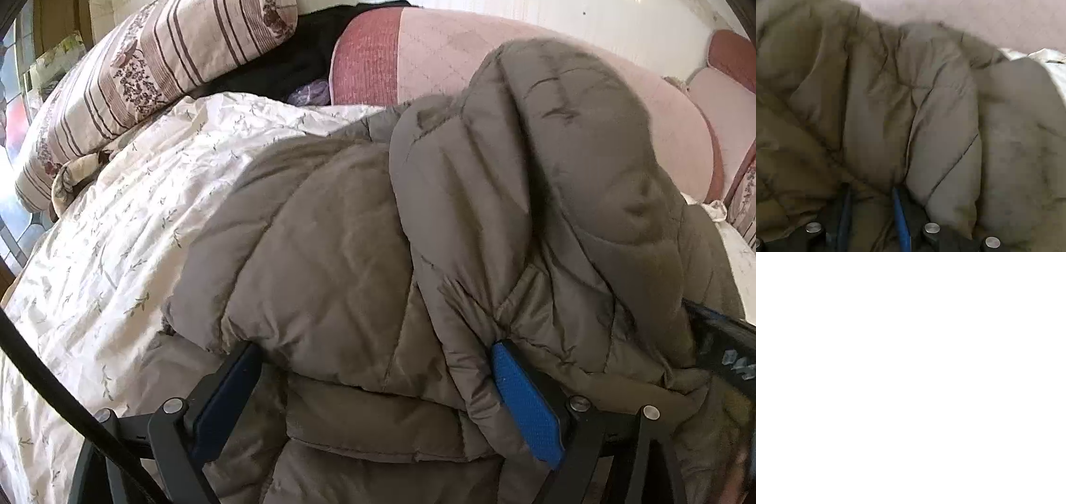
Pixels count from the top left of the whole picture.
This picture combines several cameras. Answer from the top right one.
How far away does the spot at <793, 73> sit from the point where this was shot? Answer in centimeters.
9.4

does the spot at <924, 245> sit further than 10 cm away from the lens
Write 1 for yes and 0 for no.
0

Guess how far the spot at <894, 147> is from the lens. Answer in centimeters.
10.7

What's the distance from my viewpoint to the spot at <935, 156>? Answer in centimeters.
10.1

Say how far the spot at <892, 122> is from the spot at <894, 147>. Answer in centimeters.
1.4

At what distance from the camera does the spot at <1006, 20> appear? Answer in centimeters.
29.5

